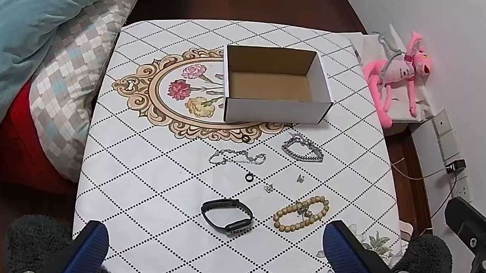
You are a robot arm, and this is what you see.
Euclidean the black wristband at pixel 222,203–the pink plush toy at pixel 415,61 = 0.896 metres
the black wristband at pixel 222,203 span across = 0.071 metres
farthest of the black wristband at pixel 222,203 and the pink plush toy at pixel 415,61 = the pink plush toy
estimated depth of the white cardboard box at pixel 269,84 = 0.483 metres
